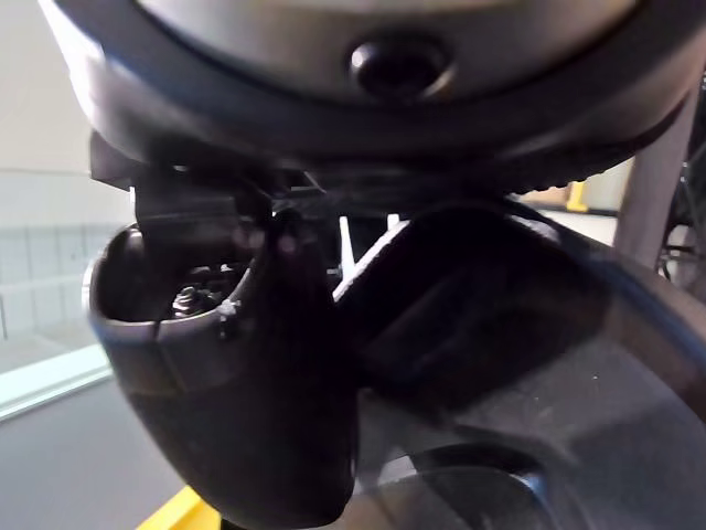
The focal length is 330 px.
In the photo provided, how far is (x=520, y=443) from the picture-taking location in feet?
0.277

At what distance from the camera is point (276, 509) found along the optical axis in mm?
78

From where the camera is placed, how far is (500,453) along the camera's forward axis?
0.282ft

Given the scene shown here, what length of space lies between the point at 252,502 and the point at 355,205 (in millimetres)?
71

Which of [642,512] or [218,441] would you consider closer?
[218,441]

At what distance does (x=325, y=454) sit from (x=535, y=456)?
0.053 m

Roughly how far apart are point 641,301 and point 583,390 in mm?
25

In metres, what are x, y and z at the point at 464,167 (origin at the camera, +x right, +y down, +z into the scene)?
(0.019, -0.019, 0.060)

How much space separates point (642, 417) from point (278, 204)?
0.100m

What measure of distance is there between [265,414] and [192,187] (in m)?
0.047

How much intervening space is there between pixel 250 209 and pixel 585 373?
8.7 centimetres

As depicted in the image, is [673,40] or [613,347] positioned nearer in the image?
[673,40]

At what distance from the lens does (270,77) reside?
0.052m

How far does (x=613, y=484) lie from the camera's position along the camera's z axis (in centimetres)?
9.5

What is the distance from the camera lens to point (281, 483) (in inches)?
2.89

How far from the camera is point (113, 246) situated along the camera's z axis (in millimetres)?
70

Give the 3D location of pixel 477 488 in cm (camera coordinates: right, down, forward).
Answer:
(3.2, 5.9, 9.0)

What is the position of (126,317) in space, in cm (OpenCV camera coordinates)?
(-4.5, 0.9, 6.4)

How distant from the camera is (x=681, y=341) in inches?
2.90

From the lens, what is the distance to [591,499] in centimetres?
9.7

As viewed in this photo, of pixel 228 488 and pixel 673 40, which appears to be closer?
pixel 673 40
